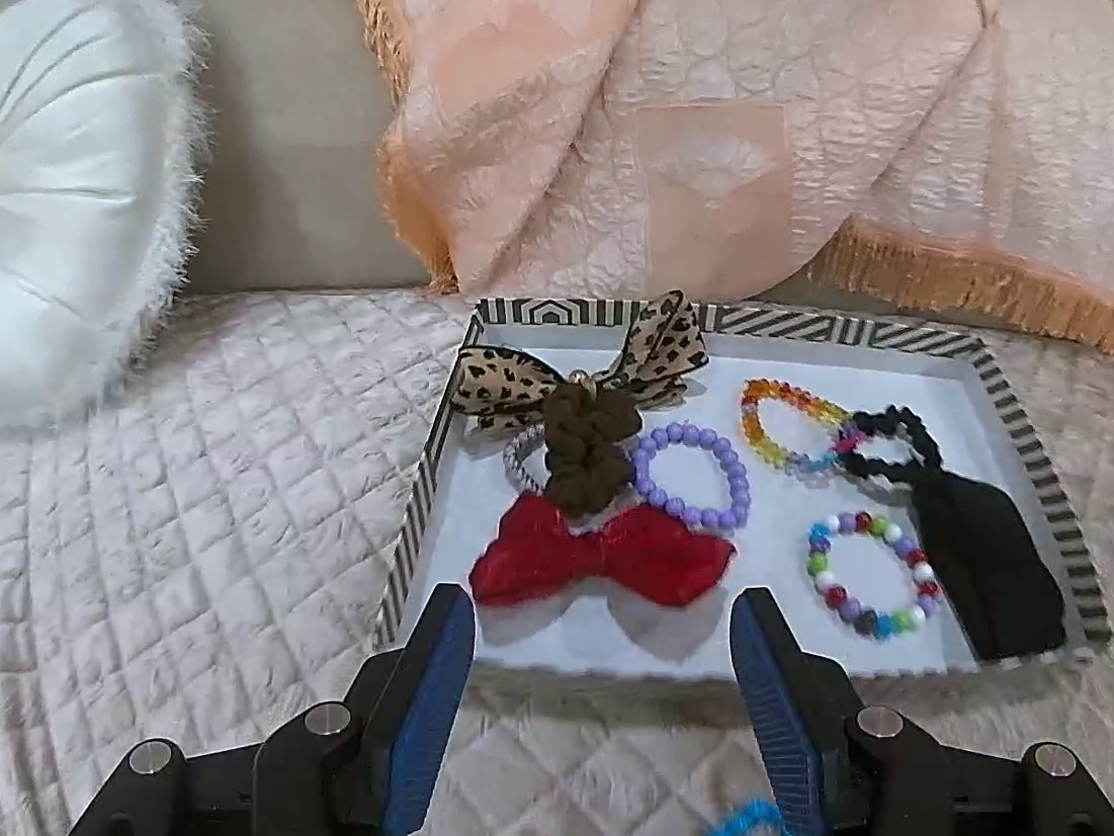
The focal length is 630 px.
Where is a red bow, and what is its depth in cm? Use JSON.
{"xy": [644, 550], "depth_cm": 26.3}
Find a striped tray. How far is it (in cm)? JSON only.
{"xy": [936, 371], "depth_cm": 37.8}
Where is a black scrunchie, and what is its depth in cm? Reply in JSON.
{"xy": [987, 563], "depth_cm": 25.2}
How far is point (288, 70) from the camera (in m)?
0.37
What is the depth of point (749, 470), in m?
0.33
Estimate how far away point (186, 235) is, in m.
0.34
